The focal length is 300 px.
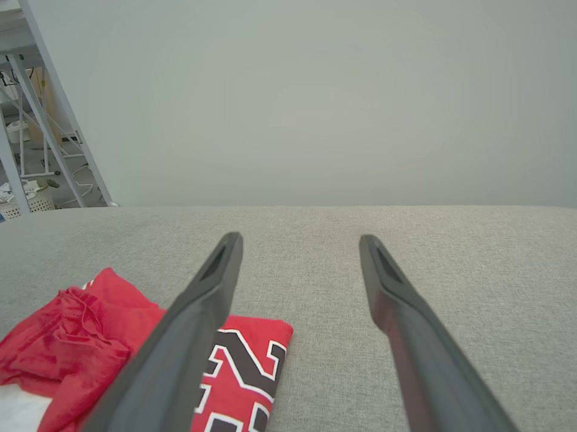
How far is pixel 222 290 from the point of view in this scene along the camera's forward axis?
85 mm

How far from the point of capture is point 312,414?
0.642ft

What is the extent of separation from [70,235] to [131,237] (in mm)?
116

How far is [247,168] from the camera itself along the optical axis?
70.6 centimetres

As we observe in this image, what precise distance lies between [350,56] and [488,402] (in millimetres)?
584

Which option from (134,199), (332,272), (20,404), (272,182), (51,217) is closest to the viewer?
(20,404)

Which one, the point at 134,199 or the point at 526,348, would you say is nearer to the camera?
the point at 526,348

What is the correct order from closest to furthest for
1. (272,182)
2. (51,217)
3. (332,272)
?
(332,272)
(51,217)
(272,182)

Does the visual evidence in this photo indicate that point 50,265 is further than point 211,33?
No

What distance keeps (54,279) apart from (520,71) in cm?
75.6

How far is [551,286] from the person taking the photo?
0.269 metres

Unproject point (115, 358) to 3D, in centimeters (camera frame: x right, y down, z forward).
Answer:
(-11.5, 9.5, 19.5)

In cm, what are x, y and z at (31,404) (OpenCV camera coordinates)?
(-18.1, 13.4, 20.0)

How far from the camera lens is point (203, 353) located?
74mm

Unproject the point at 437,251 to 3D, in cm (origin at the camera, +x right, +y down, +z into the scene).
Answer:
(16.7, 4.0, 32.9)

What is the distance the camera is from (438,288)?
0.913 ft

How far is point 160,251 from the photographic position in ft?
1.255

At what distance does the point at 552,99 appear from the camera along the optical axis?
490 mm

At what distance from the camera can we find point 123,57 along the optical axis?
0.641 metres

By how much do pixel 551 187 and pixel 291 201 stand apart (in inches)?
20.98

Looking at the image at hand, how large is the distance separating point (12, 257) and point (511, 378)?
59.9 centimetres

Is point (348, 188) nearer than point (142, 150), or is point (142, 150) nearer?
point (348, 188)

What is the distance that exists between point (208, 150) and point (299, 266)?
484 mm
